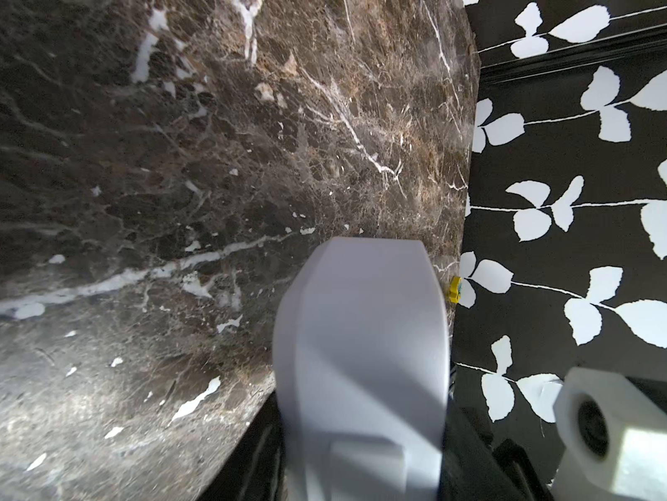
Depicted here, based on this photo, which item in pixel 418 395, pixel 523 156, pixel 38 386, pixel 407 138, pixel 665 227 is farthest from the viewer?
pixel 523 156

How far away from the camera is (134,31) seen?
0.138m

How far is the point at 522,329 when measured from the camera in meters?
0.655

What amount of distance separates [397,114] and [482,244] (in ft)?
1.646

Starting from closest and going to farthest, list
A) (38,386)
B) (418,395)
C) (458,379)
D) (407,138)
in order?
(418,395) → (38,386) → (407,138) → (458,379)

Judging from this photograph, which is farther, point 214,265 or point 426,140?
point 426,140

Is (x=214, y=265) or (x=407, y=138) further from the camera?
(x=407, y=138)

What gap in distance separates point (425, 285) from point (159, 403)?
16.7 centimetres

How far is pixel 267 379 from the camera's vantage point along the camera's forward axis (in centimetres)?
22.7

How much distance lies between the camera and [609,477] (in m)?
0.098

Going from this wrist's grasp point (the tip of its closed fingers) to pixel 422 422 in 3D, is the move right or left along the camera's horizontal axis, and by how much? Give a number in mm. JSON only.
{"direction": "right", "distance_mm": 17}

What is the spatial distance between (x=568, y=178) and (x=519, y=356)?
40.9 centimetres

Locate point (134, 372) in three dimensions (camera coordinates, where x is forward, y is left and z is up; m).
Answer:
(0.155, 0.103, -0.060)

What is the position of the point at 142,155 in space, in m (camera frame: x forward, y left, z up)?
(0.147, 0.095, 0.045)

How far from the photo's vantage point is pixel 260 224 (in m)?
0.207

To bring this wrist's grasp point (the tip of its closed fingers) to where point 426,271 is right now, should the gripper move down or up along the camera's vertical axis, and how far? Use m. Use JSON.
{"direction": "up", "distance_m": 0.042}

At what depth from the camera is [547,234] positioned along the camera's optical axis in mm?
631

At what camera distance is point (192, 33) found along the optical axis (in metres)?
0.158

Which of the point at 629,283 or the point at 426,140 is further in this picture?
the point at 629,283

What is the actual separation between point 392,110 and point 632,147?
59.9cm

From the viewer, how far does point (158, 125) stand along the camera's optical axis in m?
0.151

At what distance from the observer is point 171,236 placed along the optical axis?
0.531 ft

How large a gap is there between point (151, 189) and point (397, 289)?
140 millimetres

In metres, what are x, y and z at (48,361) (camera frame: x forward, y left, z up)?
(0.129, 0.121, -0.044)

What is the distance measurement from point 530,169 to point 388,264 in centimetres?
76.6

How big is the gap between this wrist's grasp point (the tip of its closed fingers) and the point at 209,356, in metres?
0.125

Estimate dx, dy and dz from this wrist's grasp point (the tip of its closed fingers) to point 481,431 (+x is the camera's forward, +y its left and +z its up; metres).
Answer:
(0.068, -0.082, -0.053)
